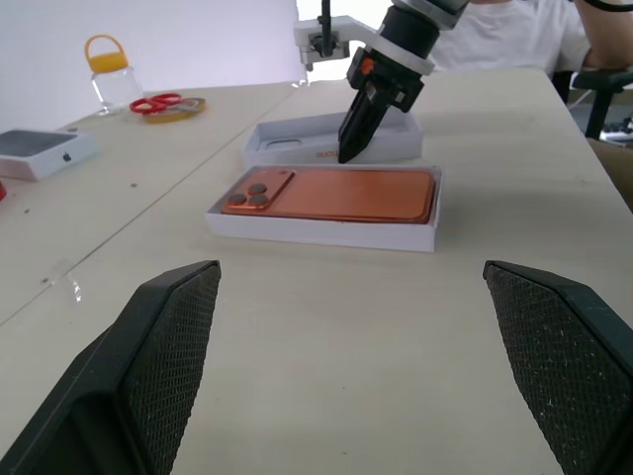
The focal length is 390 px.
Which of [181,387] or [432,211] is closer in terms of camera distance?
[181,387]

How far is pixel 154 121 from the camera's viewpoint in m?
0.628

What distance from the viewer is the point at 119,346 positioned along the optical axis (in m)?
0.063

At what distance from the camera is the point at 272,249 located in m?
0.284

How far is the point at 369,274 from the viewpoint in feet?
0.804

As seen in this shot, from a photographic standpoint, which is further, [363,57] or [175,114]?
[175,114]

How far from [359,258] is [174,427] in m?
0.197

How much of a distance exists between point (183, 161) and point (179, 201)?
104 mm

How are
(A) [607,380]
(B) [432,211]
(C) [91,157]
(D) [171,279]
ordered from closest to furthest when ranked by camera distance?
(A) [607,380]
(D) [171,279]
(B) [432,211]
(C) [91,157]

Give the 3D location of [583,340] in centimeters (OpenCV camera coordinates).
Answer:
(4.5, 1.7, 6.6)

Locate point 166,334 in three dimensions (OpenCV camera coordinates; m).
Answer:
(-0.027, 0.017, 0.070)

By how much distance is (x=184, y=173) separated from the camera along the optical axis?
1.394ft

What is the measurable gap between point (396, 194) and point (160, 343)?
236mm

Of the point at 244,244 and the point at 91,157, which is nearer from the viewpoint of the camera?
the point at 244,244

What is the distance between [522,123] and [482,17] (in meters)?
0.657

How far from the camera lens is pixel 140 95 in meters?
0.727

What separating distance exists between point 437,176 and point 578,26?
92.1 cm

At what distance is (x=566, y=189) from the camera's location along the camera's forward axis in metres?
0.299

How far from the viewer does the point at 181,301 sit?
78 mm

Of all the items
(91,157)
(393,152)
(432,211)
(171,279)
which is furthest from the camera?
(91,157)

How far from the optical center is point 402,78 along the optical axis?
12.51 inches

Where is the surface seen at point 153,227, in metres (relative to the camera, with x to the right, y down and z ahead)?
(-0.139, -0.012, 0.334)

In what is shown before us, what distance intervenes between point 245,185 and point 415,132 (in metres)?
0.164
